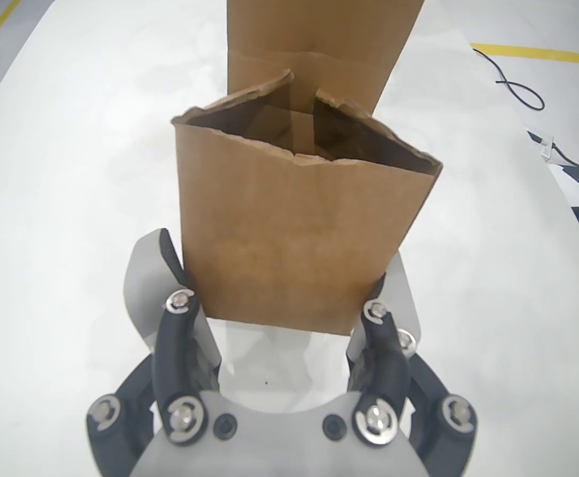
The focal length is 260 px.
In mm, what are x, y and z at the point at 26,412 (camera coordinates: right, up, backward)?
(-166, -110, -139)

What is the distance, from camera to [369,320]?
8.5 centimetres

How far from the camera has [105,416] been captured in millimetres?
66

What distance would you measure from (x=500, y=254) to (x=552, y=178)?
121 mm

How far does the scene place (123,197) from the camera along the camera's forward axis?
20.9cm

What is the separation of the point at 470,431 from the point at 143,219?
0.226 meters

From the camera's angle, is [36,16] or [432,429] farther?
[36,16]

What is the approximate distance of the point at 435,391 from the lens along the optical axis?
7.8 cm

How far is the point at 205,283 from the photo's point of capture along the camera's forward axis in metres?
0.102

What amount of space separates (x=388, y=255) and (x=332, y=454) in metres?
0.065

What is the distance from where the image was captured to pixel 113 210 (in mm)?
204

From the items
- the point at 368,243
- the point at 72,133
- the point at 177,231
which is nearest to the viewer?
the point at 368,243

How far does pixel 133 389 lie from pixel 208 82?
11.49 inches

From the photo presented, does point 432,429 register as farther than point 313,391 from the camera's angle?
No

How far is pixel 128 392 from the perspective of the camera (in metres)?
0.078

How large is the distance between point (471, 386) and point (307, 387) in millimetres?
110

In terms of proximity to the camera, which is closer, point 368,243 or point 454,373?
point 368,243

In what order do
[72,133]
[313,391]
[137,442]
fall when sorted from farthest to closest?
[72,133] > [313,391] > [137,442]

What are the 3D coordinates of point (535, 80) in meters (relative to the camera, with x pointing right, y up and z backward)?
(1.249, 0.801, -1.228)

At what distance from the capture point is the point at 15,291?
6.76 inches

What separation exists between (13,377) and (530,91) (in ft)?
6.221

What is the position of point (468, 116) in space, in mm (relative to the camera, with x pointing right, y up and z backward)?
(193, 132, -274)

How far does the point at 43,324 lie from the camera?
0.536 feet
